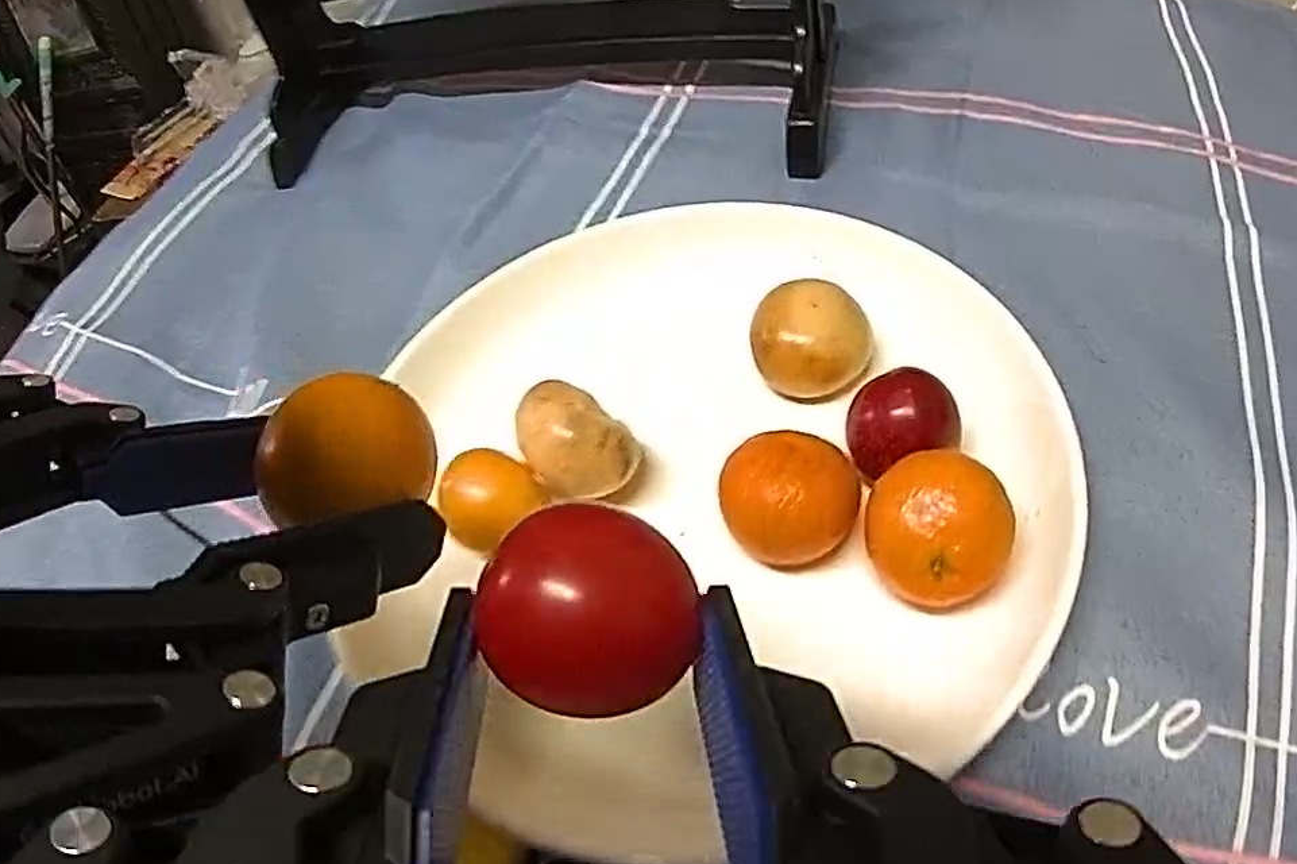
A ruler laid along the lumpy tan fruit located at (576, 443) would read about 1.8in.
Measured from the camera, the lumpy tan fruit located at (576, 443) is 10.6in away.
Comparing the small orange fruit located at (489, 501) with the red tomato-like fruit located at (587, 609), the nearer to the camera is the red tomato-like fruit.
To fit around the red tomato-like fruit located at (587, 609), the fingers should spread 1.2in.
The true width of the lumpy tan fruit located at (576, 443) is 1.3in.
